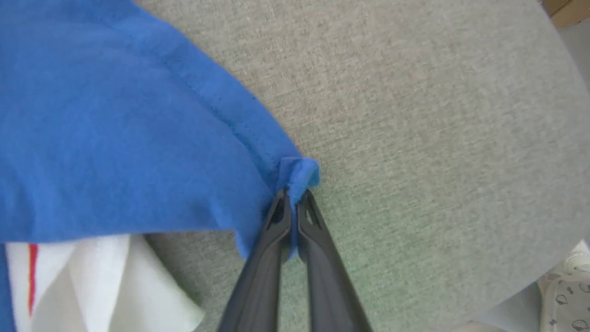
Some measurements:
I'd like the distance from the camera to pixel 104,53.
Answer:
89 mm
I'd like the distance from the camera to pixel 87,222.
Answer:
78 mm
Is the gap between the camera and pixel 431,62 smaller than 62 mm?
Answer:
Nope
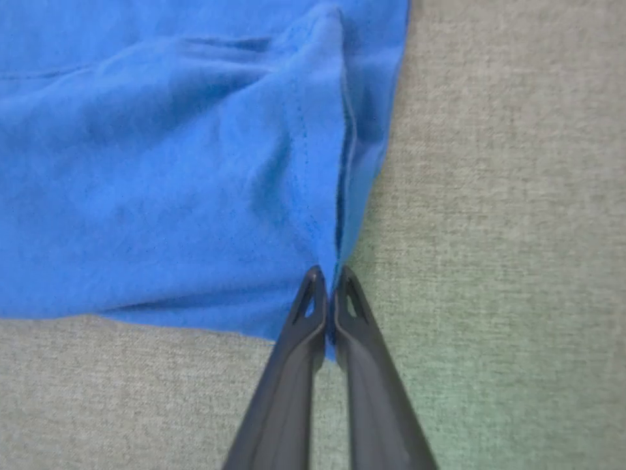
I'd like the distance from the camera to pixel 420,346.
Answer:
99 mm
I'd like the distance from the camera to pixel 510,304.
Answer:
97 mm
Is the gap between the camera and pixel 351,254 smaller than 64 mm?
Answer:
Nope
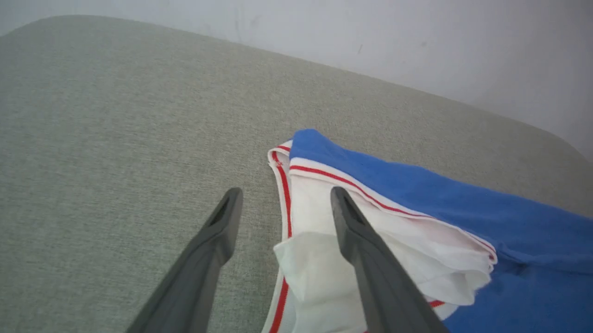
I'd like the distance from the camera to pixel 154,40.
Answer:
310 mm
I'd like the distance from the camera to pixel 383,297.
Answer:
59 mm
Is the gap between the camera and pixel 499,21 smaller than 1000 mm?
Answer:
Yep
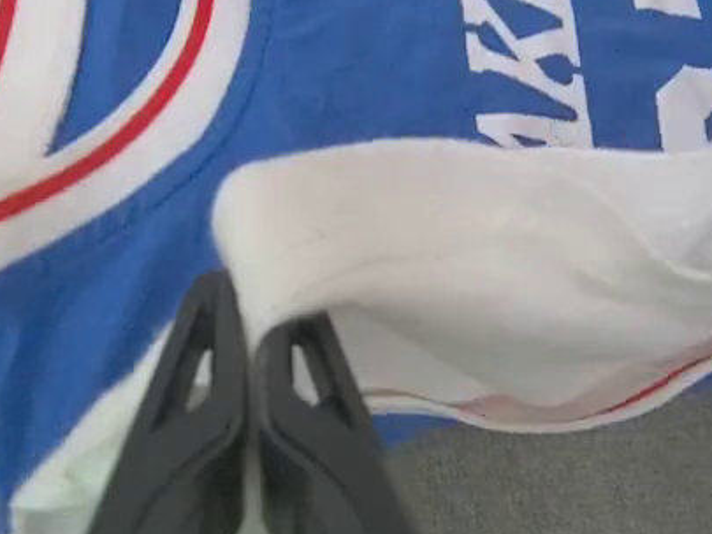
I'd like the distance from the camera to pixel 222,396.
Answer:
82 mm
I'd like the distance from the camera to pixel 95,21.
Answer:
220 mm
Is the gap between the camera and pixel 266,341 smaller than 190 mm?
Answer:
Yep
